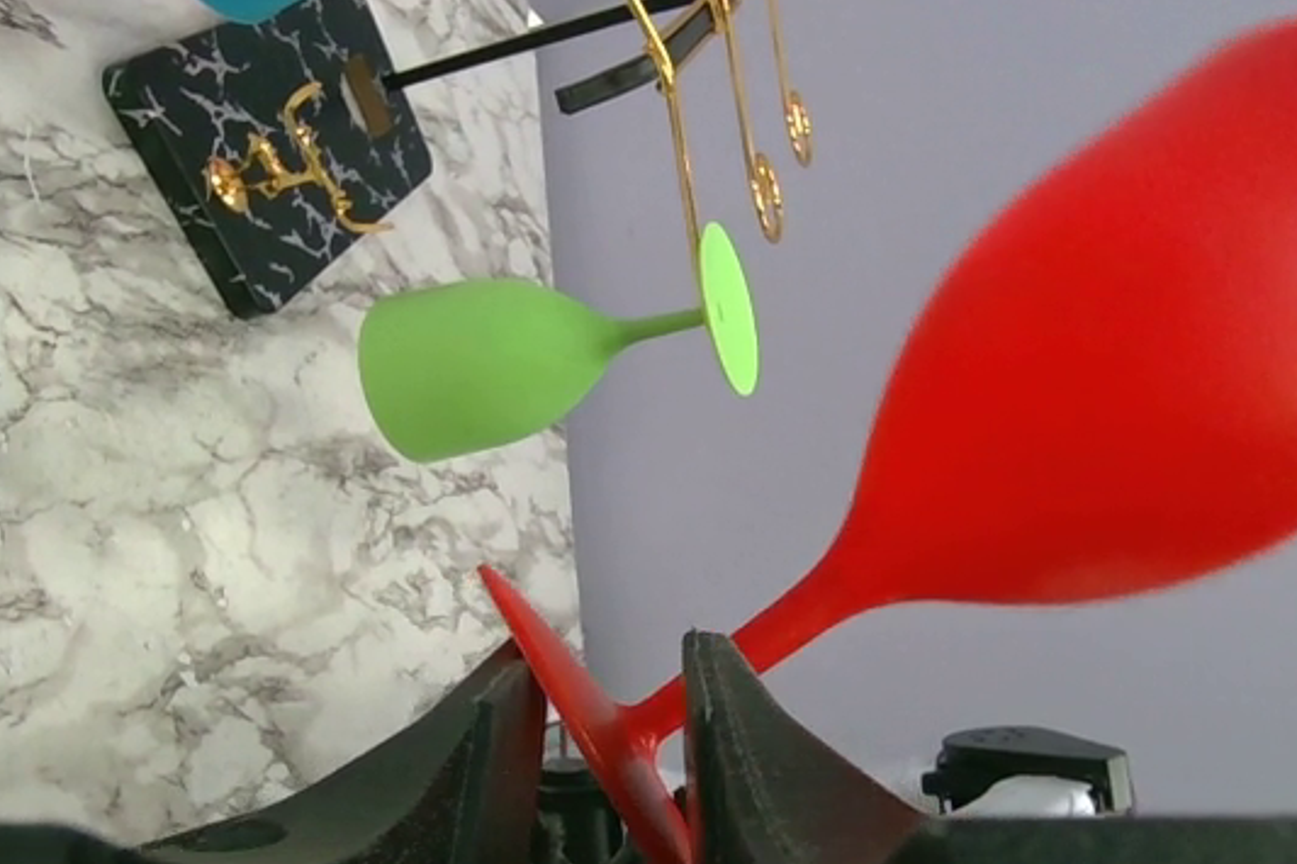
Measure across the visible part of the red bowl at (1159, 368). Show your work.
Real size ~ 6.6 cm
Edges: (998, 217), (1230, 565)
Size in the image = sqrt((1230 - 998)**2 + (565 - 217)**2) = 418 px
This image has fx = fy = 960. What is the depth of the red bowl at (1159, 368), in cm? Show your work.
Depth = focal length * real size / size in the image = 960 * 6.6 / 418 = 15.2 cm
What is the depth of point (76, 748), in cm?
41.3
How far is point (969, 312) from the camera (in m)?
0.152
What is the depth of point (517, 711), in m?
0.117
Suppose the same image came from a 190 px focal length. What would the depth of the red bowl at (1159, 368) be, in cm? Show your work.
Depth = focal length * real size / size in the image = 190 * 6.6 / 418 = 3.0 cm
